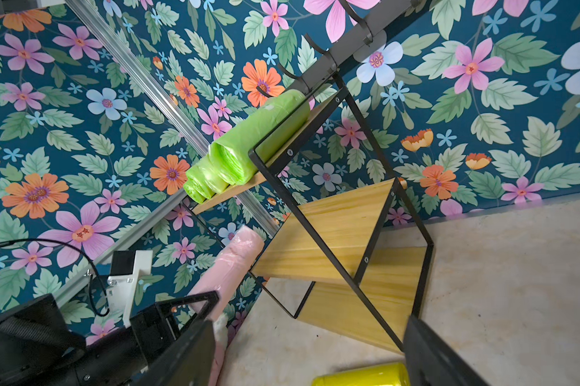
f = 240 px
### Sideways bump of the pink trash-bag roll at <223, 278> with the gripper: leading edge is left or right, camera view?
Left

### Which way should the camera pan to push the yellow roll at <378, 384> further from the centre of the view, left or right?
Left

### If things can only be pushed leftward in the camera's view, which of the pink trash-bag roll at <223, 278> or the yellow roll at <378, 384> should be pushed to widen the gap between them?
The pink trash-bag roll

